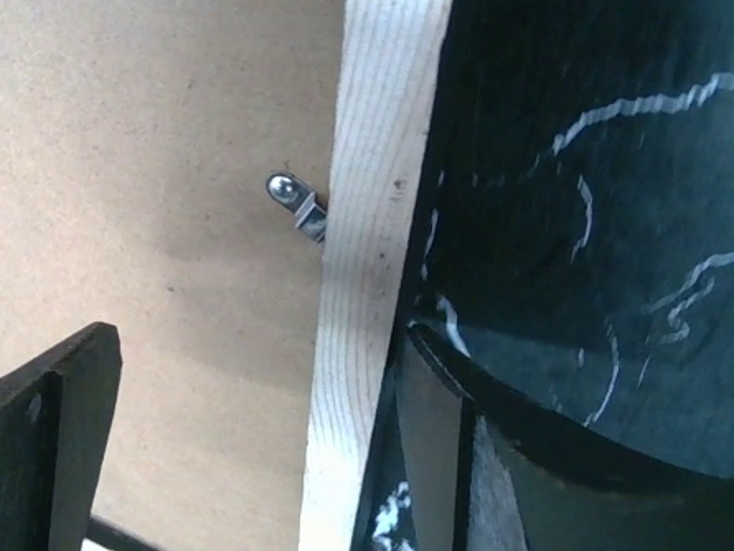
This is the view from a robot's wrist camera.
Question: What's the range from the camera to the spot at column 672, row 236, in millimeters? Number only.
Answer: 131

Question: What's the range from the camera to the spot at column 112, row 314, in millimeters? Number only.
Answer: 198

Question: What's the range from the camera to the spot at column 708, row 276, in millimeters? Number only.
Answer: 133

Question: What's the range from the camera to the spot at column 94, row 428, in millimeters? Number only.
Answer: 126

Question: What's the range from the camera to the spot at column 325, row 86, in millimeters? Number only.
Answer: 131

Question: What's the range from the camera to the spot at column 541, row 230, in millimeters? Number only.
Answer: 139

